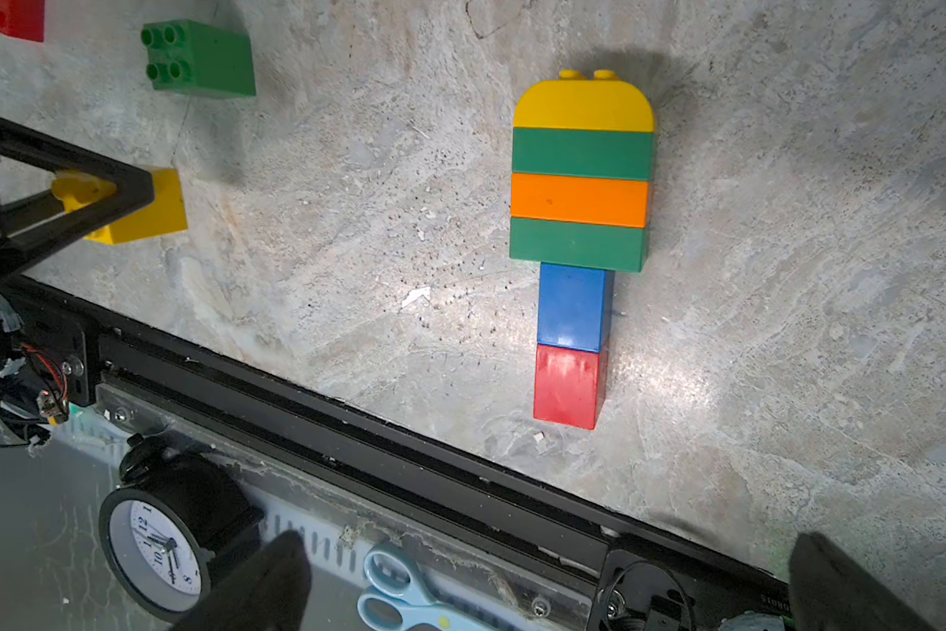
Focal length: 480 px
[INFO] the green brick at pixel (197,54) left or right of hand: left
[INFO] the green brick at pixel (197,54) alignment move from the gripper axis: 187 millimetres left, 76 millimetres up
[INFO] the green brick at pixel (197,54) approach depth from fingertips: 219 millimetres
